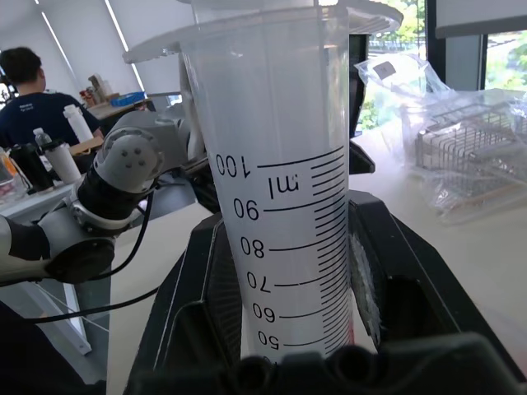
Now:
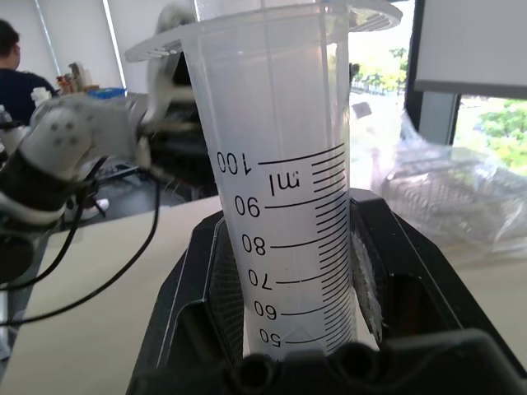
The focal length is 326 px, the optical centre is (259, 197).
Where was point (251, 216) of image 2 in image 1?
moved
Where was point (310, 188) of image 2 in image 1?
moved
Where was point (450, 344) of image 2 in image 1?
on the gripper
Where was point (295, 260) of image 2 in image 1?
moved
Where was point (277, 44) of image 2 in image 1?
moved
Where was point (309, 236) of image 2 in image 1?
moved
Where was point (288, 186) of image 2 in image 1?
moved
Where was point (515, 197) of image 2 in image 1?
out of view
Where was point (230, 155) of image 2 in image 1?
on the gripper
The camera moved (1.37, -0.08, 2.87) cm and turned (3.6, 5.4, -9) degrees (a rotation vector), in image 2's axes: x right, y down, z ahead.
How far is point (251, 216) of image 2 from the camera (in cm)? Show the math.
In image 1: it moved, so can't triangulate
Depth ≈ 7.2 cm
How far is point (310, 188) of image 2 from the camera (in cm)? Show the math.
In image 1: it moved, so can't triangulate
Depth ≈ 6.9 cm
